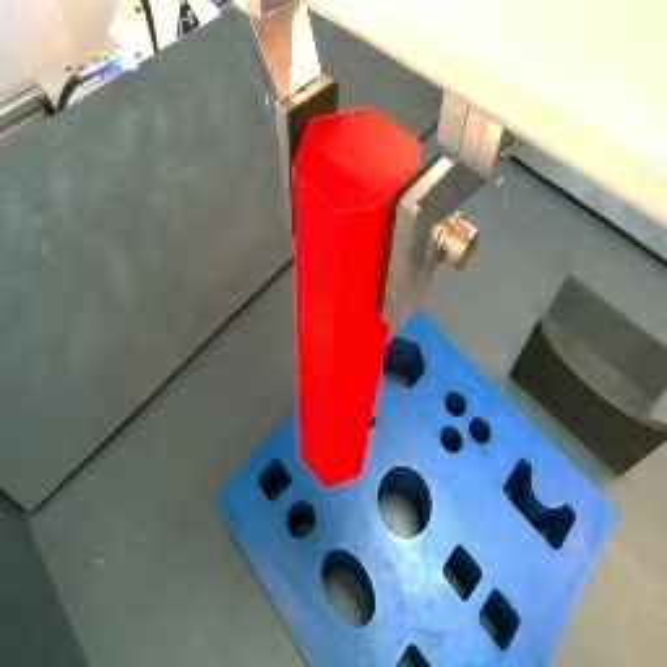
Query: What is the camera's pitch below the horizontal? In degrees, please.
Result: 56
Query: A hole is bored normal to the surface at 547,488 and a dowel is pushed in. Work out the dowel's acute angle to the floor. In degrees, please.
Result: 89
